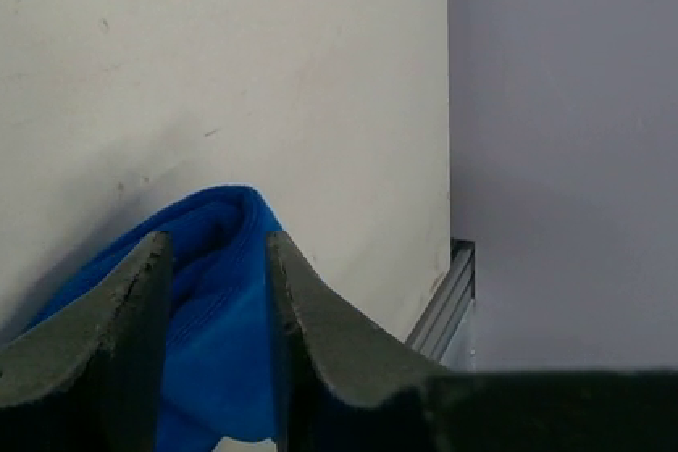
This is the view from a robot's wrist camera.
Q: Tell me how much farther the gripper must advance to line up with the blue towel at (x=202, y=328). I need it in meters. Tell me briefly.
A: 0.020 m from the fingertips.
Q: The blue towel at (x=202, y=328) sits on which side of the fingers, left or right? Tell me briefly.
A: Left, as far as I can tell.
